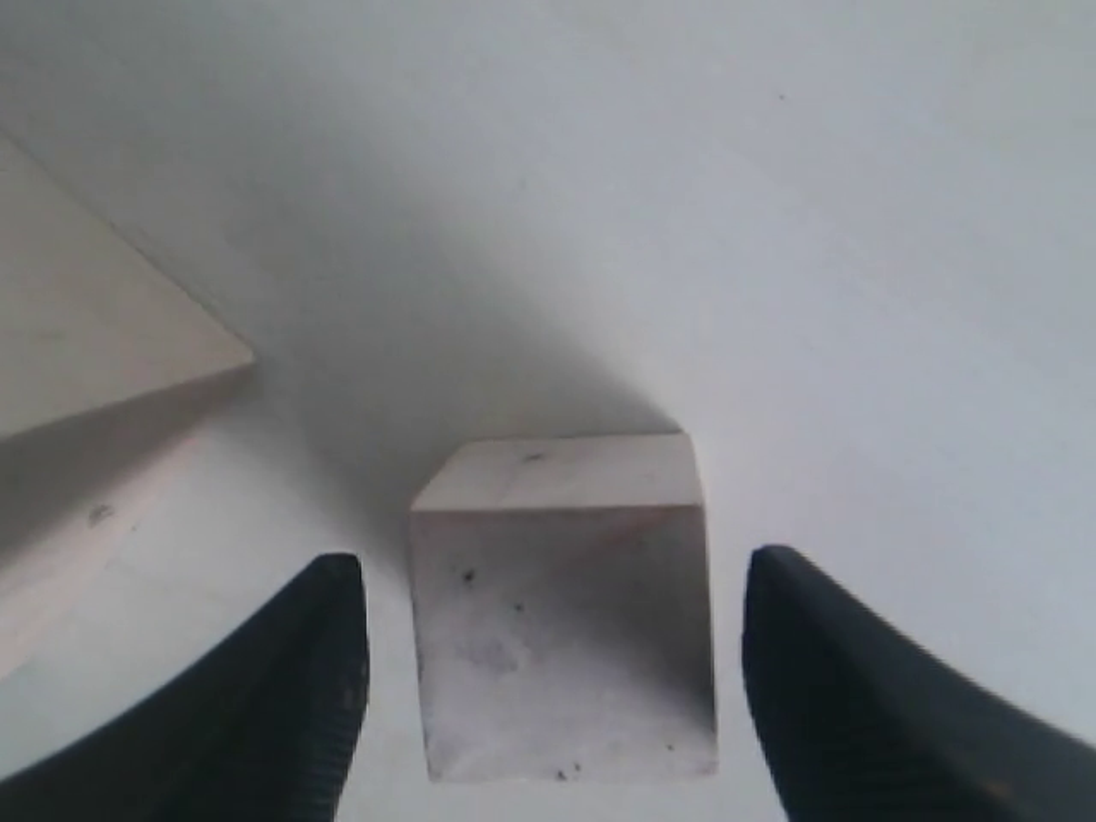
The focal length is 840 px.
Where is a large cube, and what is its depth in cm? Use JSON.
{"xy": [560, 555], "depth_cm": 11.0}
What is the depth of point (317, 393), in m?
0.154
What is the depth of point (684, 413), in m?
0.146
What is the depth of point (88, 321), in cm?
12.5
